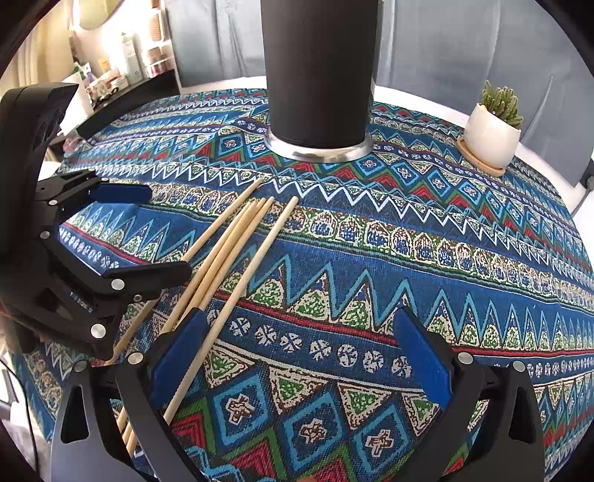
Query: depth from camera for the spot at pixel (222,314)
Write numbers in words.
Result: Eleven centimetres
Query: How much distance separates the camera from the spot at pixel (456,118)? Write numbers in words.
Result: Thirty-four centimetres
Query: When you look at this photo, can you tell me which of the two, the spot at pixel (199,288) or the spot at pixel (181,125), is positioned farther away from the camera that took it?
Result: The spot at pixel (181,125)
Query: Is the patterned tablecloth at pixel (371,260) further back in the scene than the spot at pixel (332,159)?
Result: No
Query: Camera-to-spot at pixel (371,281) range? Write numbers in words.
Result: Thirteen centimetres
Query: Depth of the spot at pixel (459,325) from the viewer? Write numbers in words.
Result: Eleven centimetres
